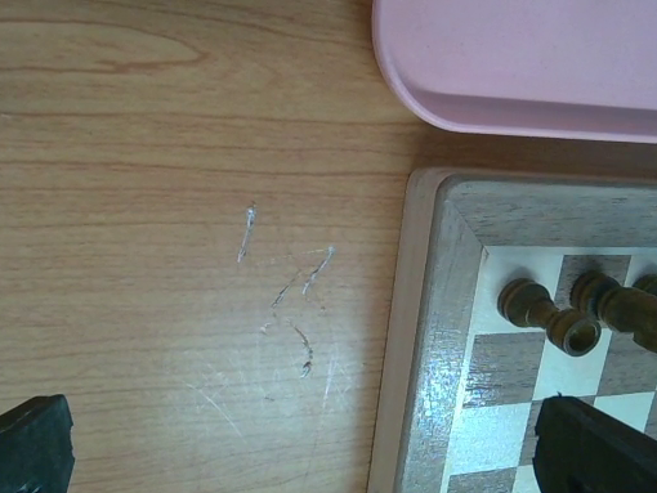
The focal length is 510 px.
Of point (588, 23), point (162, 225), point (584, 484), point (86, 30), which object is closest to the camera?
point (584, 484)

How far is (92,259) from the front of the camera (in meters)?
0.160

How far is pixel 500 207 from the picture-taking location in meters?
0.170

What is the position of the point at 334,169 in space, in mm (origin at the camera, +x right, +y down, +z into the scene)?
(2, -27, 176)

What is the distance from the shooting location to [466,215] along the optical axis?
0.167m

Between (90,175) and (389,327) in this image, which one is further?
(389,327)

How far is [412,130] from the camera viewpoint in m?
0.180

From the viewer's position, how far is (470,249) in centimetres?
17.1

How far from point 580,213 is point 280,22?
0.121 meters

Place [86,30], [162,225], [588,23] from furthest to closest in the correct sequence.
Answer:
[588,23], [162,225], [86,30]

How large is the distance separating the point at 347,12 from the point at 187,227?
8.7 centimetres

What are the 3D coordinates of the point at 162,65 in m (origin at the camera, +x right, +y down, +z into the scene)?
(-0.050, -0.055, 0.150)

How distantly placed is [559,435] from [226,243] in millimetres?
117

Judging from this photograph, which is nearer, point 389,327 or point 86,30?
point 86,30

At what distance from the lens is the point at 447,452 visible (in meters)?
0.193

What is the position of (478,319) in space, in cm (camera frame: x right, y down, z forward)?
(5.3, 2.6, 18.0)

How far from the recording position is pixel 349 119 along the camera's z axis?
0.172 metres

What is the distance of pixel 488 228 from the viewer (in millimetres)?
171

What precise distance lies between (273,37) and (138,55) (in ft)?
0.137

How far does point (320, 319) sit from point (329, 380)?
0.027 meters

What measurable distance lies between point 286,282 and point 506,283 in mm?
78

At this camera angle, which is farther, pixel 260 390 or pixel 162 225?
pixel 260 390

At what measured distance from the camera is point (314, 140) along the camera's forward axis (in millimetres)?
171
